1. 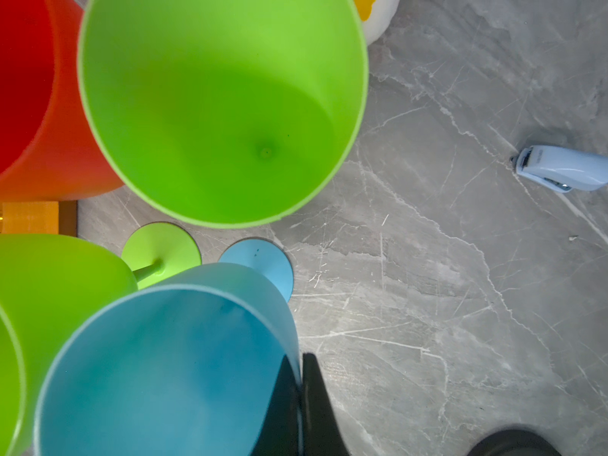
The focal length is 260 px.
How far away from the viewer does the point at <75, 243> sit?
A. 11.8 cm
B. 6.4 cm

A.

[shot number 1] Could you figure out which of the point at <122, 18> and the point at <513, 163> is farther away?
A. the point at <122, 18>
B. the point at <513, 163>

B.

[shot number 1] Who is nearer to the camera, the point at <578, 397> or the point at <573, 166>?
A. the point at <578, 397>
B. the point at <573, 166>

B.

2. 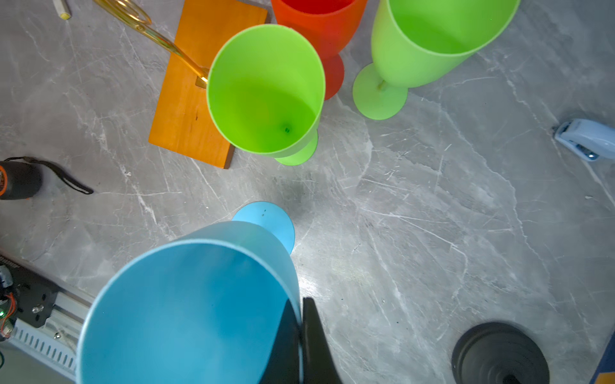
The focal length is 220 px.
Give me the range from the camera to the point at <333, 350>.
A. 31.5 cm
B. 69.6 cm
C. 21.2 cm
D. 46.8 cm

A.

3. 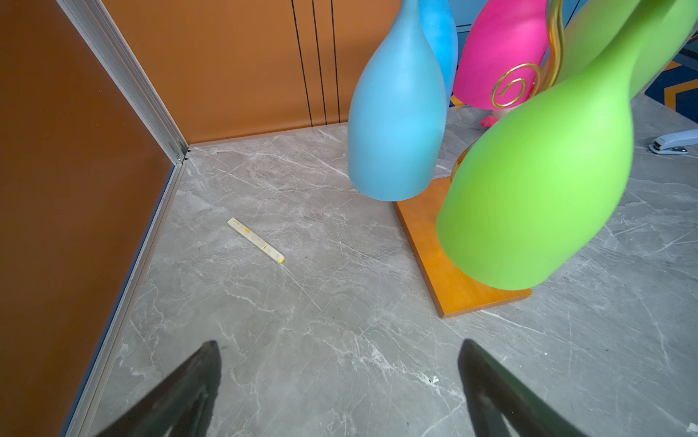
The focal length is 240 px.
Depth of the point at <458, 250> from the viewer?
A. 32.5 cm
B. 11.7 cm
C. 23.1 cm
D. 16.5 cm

D.

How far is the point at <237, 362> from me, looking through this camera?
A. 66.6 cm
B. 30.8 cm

B.

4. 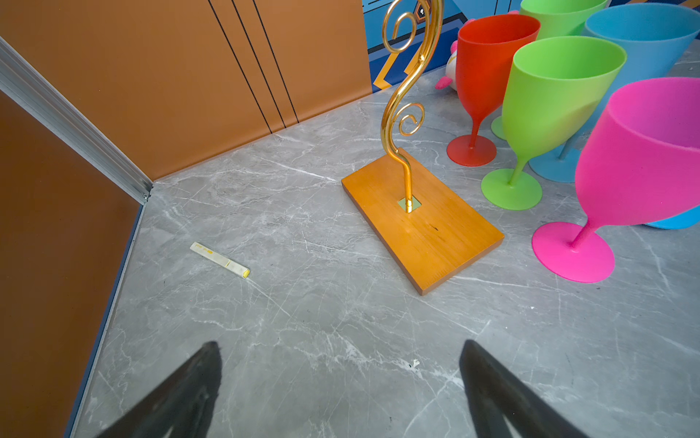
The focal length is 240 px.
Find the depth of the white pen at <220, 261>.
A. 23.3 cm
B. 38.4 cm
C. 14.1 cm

B.

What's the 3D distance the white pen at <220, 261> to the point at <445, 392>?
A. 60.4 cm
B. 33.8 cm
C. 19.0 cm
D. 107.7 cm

B.

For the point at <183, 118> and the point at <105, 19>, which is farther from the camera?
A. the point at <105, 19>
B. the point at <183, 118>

B.

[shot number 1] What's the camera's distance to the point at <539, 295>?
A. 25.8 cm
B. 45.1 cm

A.

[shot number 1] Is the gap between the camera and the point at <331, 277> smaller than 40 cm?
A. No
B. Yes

B.

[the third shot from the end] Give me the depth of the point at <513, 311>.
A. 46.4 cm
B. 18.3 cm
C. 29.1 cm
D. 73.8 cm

C.

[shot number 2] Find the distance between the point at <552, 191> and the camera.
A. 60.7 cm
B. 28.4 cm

B.

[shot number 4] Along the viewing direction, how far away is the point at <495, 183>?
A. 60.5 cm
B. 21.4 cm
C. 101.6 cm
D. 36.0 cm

D.

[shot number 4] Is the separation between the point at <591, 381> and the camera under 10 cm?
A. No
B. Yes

A.

